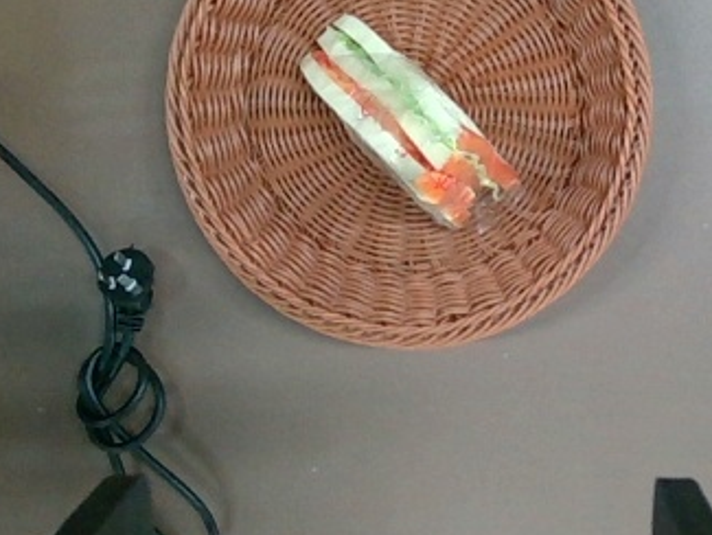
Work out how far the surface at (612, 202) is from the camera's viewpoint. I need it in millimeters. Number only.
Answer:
497
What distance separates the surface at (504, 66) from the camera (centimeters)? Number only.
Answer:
53
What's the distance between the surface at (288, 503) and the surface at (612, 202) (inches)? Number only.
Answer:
12
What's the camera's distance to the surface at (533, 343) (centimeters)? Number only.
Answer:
58
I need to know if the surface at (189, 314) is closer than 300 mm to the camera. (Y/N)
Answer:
N
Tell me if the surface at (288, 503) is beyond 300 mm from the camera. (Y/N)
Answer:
Y
